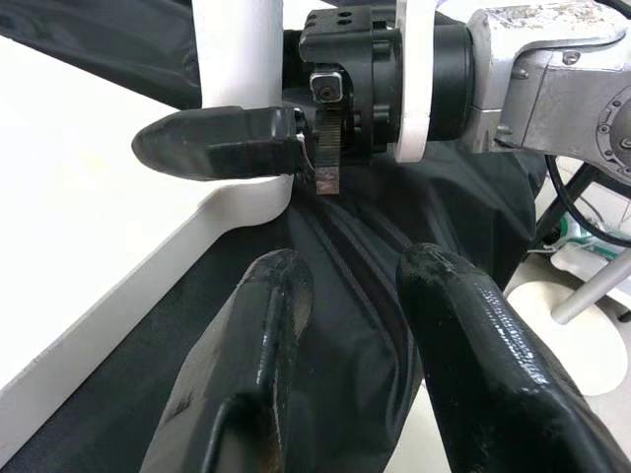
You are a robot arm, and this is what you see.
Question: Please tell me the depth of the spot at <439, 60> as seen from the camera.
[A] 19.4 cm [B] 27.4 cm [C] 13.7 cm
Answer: C

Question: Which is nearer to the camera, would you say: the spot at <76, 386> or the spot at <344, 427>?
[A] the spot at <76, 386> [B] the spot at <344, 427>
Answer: A

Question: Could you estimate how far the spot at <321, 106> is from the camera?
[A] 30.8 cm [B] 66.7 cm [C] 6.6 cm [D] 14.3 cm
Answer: D

